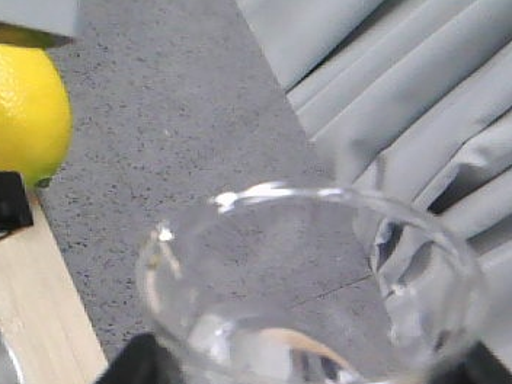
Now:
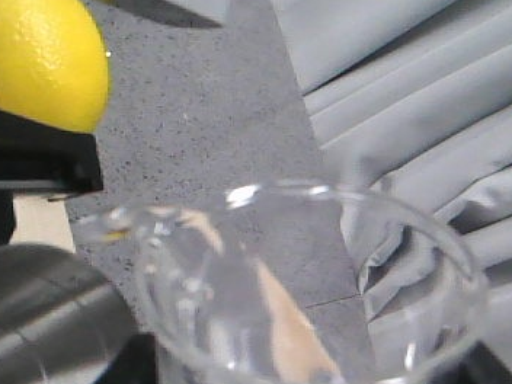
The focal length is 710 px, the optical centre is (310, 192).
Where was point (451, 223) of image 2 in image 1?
[448, 191]
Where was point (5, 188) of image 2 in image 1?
moved
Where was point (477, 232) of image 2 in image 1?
[476, 192]
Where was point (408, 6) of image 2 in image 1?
out of view
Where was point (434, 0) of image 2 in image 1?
out of view
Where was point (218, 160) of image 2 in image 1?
[207, 169]
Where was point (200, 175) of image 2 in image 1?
[190, 186]
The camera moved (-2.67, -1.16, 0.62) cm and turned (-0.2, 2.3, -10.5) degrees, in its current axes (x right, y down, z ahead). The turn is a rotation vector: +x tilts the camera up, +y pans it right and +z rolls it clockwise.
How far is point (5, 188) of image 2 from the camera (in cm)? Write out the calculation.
In image 1: it moved, so can't triangulate
Estimated depth ≈ 17.5 cm
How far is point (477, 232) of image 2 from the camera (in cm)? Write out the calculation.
In image 1: (476, 192)
Lens distortion: small
Corrected for the turn = (476, 192) rotated by (0.2, -2.3, 10.5) degrees = (444, 217)
Disparity in x = 444 − 477 = -33 px
Pixels from centre = 444 − 310 = 134 px
Depth = (focal length × move right − pixels from centre × move ahead) / disparity = (710 × (-2.67) − 134 × 0.62) / (-33) = (-1895.7 − 83.08) / (-33) = -1978.78 / (-33) = 60.0 cm
